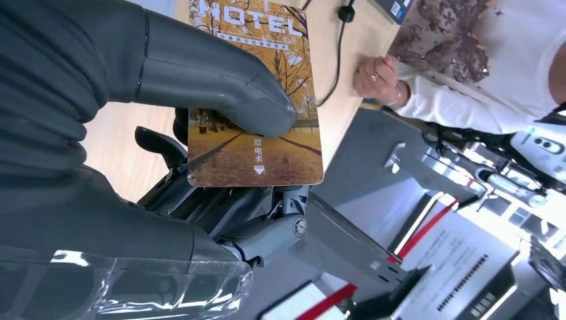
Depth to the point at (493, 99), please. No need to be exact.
26 in
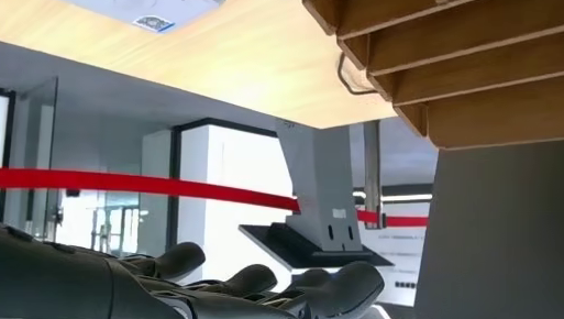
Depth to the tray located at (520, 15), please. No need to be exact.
7 in
